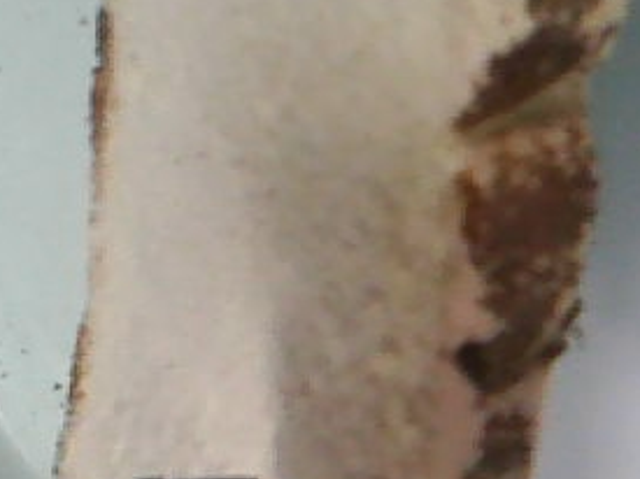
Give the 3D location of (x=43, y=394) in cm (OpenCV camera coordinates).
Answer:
(-5.7, 3.3, 25.0)

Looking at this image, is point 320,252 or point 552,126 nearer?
point 552,126

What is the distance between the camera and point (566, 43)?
0.105m

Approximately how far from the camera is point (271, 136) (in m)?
0.138

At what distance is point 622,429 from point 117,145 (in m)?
0.088

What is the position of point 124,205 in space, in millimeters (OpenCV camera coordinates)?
(-30, -5, 182)

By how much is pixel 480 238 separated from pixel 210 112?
55mm

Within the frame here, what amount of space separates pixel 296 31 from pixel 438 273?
0.117ft

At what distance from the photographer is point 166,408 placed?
0.565 ft

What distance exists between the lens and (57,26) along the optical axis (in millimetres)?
226

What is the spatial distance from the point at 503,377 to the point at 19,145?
154 millimetres

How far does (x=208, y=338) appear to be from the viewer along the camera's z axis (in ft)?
0.518

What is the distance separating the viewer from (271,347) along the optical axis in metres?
0.143

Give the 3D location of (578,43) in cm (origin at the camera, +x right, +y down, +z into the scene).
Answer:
(2.4, -1.8, 10.6)

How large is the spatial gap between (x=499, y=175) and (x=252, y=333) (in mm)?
51

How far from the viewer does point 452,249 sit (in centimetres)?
10.9

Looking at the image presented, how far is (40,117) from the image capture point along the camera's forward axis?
0.768 ft

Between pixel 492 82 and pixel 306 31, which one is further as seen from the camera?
pixel 306 31

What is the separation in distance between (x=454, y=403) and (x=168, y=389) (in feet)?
0.223

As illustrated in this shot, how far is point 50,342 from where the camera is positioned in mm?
245
